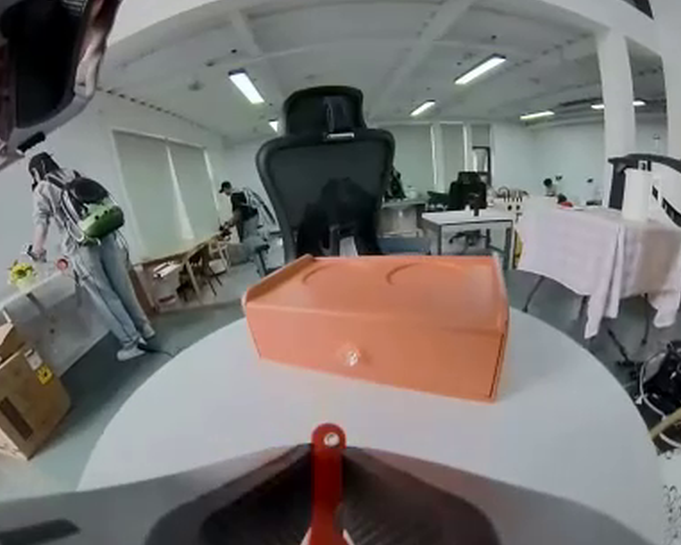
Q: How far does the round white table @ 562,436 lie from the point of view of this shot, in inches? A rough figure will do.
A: 5 inches
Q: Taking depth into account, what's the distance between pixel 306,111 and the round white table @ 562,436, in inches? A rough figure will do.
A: 37 inches
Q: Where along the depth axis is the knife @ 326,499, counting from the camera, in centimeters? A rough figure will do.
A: 8 centimeters
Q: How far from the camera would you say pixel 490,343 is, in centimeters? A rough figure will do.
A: 17 centimeters
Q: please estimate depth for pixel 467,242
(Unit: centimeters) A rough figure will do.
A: 243 centimeters
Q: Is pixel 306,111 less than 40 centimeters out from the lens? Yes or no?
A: no
